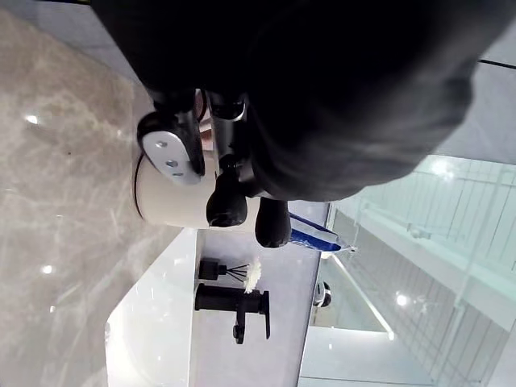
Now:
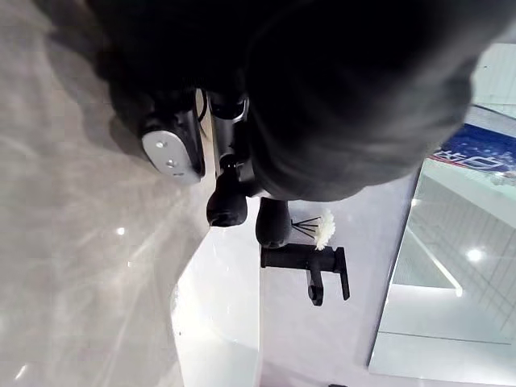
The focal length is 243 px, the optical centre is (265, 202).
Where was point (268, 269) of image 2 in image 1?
[202, 312]
